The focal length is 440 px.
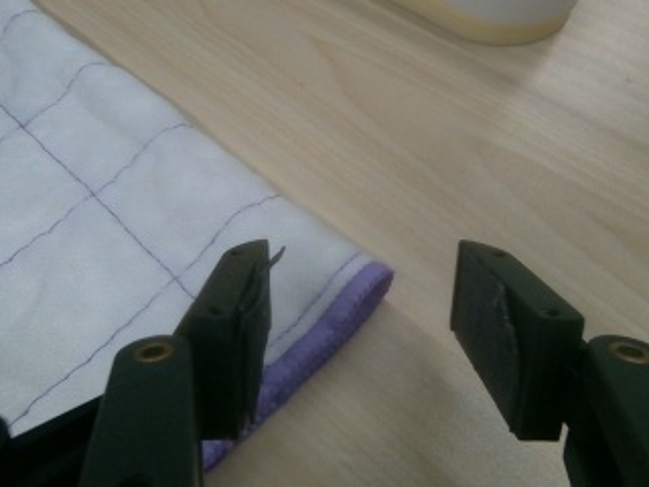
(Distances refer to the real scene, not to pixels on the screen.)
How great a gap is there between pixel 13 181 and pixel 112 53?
7.1 cm

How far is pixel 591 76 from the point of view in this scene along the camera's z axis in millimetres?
174

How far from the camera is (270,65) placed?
0.602 ft

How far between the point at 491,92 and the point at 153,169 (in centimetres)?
13.3

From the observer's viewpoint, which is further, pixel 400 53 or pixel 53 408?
pixel 400 53

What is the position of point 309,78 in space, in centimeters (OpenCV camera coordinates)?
(-0.6, -6.7, 17.9)

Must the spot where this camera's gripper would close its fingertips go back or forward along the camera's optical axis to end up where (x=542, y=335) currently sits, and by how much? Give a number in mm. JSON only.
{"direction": "back", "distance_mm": 45}

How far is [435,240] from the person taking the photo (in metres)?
0.14

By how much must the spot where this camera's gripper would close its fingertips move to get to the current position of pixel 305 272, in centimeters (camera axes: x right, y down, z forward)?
(-1.3, 0.1, 0.7)

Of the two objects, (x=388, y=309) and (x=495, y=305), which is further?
(x=388, y=309)

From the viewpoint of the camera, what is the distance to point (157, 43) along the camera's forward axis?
193 millimetres

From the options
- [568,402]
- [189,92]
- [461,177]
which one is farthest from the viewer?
[189,92]

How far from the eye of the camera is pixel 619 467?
2.04 inches

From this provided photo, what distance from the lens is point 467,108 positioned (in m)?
0.17

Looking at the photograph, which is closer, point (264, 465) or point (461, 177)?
point (264, 465)

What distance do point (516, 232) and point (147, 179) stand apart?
12.9 cm

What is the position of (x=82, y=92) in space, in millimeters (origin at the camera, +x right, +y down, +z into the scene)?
(-100, -63, 181)

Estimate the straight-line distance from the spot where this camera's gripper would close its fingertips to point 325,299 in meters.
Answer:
0.01

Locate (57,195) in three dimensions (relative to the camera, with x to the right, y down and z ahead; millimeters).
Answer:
(-96, -17, 157)

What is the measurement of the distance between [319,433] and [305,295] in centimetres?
3.8

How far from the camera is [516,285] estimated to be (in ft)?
0.25

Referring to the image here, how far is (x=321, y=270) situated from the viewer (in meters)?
0.12

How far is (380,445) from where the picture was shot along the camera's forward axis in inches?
4.62

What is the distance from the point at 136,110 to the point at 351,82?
87 millimetres

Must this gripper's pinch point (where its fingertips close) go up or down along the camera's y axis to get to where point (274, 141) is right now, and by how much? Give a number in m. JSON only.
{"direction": "up", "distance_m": 0.045}

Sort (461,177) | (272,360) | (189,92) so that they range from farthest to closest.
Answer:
(189,92), (461,177), (272,360)

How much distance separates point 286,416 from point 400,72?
0.14m
